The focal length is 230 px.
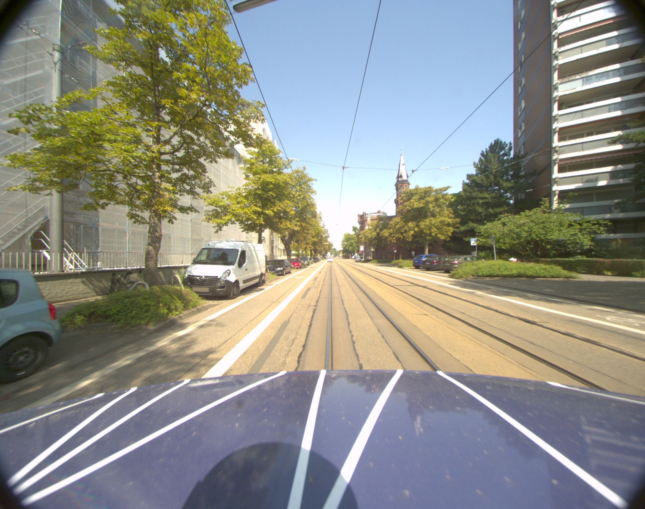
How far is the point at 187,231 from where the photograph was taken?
93.1ft

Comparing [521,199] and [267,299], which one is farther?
[521,199]

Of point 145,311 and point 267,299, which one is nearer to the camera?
point 145,311

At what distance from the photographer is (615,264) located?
42.1 ft

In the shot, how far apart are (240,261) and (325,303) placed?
13.8 ft

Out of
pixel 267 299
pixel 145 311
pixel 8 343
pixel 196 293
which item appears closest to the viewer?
pixel 8 343

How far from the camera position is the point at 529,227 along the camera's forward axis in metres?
19.0

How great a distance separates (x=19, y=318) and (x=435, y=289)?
1372 centimetres

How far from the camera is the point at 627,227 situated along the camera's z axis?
19.3m

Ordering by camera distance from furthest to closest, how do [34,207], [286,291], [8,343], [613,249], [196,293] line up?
1. [613,249]
2. [34,207]
3. [286,291]
4. [196,293]
5. [8,343]

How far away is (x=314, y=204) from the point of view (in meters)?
25.3

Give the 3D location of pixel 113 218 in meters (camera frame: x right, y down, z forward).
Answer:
(-17.42, -3.19, 18.77)

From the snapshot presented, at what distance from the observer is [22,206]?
37.5 ft

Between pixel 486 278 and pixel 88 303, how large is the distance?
19533 mm

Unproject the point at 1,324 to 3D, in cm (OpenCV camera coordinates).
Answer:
(-426, 90, 299)

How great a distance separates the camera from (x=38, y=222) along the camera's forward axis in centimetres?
1210

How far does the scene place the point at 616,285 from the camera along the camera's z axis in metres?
11.2

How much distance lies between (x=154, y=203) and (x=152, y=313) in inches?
118

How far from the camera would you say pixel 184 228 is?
25.3m

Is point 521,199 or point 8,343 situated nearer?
point 8,343

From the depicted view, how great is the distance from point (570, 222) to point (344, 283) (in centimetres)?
1763

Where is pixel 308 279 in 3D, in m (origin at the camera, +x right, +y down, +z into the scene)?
(-1.04, 1.62, 15.99)

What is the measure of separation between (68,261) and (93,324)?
181 inches
